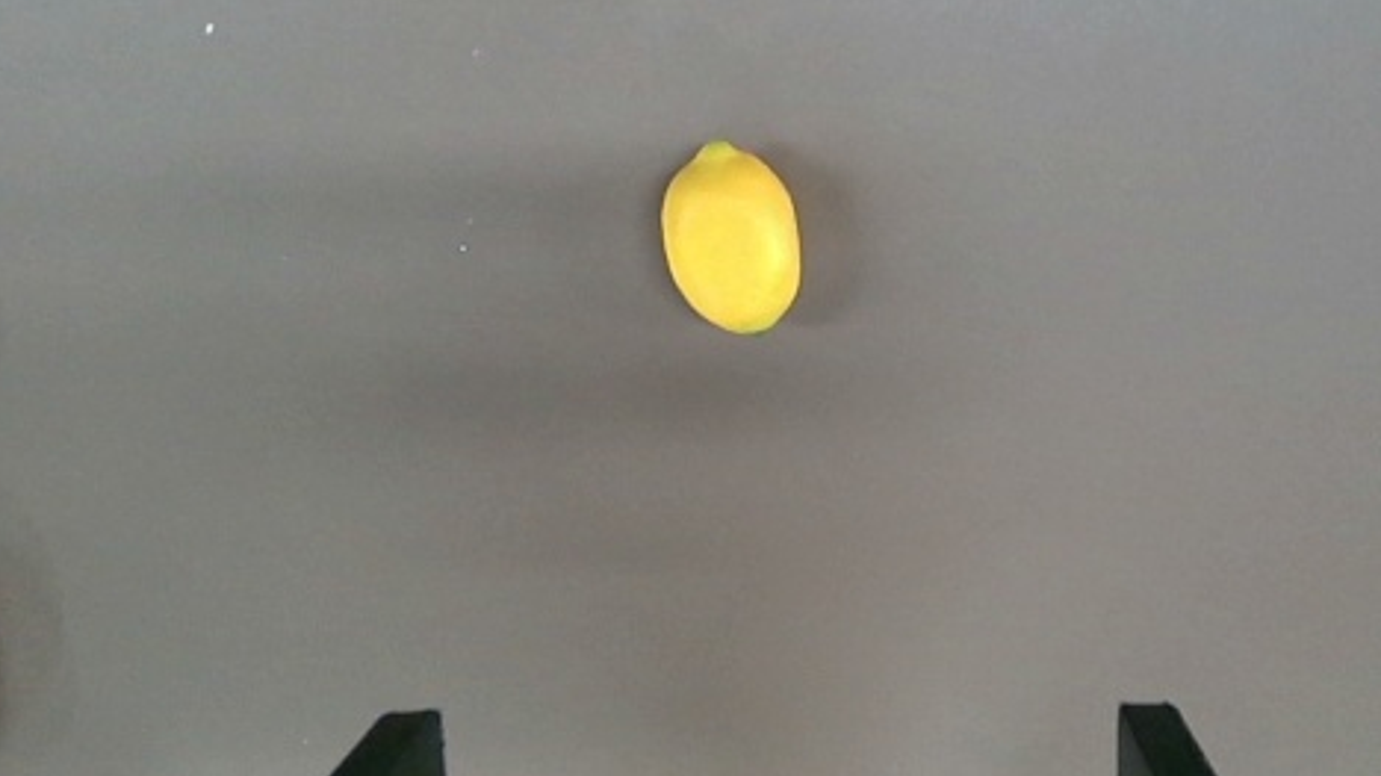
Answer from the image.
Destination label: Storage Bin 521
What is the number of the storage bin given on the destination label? The destination label gives storage bin number 521.
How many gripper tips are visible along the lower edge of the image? Two gripper tips
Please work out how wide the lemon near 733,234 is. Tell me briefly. I'd estimate 64 mm.
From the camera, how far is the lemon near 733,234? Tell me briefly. Estimated at 511 mm.
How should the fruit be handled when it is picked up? It should be grasped gently around its sides with light, even pressure so that it neither slips nor is crushed.
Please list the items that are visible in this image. A yellow lemon rests on a plain grey surface, with the two dark tips of the gripper visible at the bottom edge.
